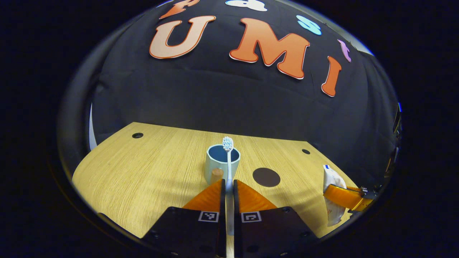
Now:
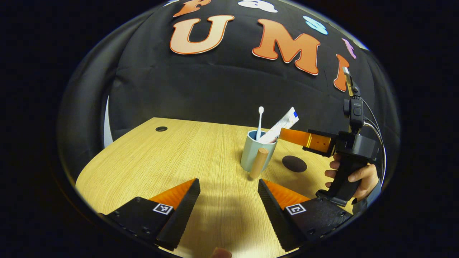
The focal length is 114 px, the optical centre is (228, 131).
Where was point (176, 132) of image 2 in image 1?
[150, 140]
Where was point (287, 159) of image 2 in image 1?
[258, 172]
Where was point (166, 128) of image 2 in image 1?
[142, 134]
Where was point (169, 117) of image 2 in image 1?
[148, 122]
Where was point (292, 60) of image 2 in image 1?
[274, 62]
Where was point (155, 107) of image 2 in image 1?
[134, 112]
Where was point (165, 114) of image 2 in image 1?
[143, 119]
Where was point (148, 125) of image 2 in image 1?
[127, 131]
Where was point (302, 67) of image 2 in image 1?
[285, 70]
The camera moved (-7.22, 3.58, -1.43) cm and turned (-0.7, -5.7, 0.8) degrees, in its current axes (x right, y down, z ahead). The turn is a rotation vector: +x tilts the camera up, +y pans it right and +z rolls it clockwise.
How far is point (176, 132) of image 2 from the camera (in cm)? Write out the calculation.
In image 1: (150, 140)
Lens distortion: too large to triangulate
Depth by eye ≈ 47.2 cm
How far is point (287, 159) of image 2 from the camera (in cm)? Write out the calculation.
In image 1: (258, 172)
Lens distortion: too large to triangulate
Depth by eye ≈ 37.1 cm
